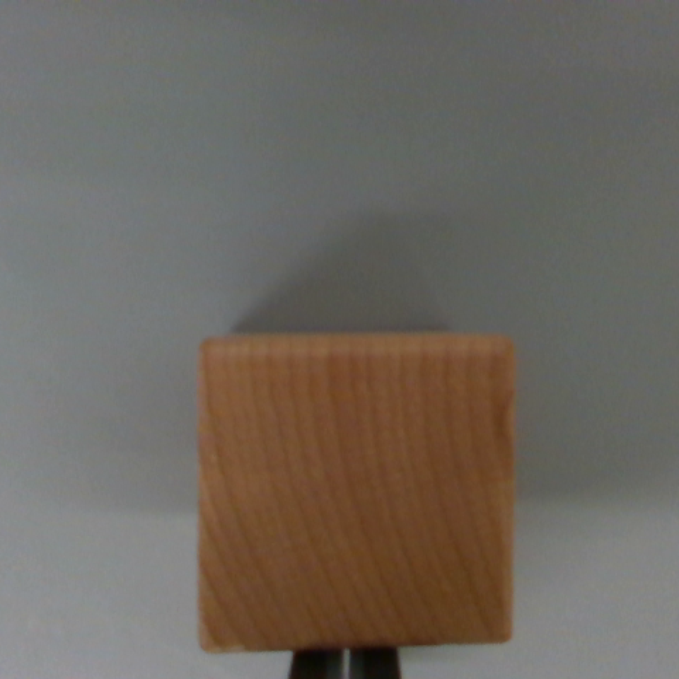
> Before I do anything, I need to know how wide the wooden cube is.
About 4.3 cm.
